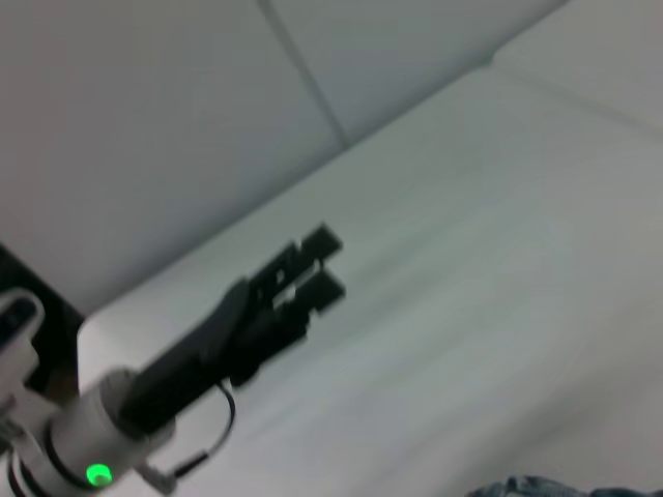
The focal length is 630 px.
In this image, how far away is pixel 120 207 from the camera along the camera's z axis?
717mm

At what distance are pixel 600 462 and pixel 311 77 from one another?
506 millimetres

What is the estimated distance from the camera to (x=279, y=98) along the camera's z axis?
2.347 ft

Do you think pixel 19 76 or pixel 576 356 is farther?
pixel 19 76

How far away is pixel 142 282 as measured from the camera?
0.771m

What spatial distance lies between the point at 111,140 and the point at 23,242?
0.154m

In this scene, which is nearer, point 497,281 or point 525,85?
point 497,281

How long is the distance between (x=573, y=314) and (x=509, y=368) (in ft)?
0.198

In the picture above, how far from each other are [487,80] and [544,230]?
27.3cm

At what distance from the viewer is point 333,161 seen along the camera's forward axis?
0.751 m

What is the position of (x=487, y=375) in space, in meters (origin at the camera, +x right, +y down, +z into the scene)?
(0.105, 0.088, 0.443)

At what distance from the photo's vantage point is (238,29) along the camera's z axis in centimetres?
65.8

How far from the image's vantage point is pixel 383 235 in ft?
1.997

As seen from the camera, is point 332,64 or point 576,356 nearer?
point 576,356

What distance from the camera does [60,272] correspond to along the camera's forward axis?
73.6 centimetres

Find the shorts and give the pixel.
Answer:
(539,487)

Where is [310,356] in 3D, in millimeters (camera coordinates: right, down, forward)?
(-24, 91, 537)

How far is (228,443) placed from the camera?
0.510 meters
